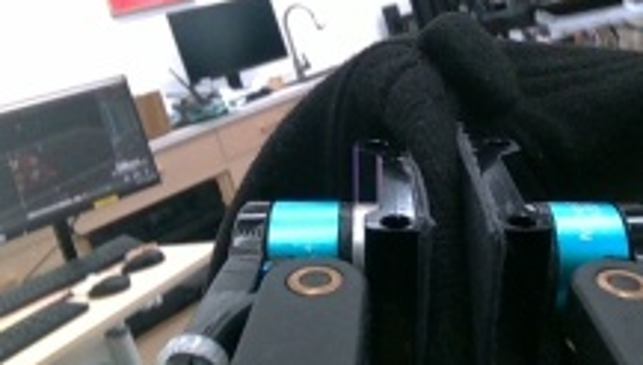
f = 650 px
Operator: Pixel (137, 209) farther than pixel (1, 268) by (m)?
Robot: The depth of pixel (137, 209) minus the depth of pixel (1, 268) comes out to 0.37 meters.
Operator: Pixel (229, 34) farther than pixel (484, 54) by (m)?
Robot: The depth of pixel (229, 34) minus the depth of pixel (484, 54) comes out to 3.21 meters.
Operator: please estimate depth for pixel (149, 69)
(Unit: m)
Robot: Pixel (149, 69) has a depth from the camera of 3.10 meters.
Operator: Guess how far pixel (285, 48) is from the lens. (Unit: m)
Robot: From where the picture was taken, pixel (285, 48) is about 3.54 meters away.
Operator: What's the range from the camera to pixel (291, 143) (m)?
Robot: The z-distance from the camera to pixel (291, 143) is 0.13 meters.
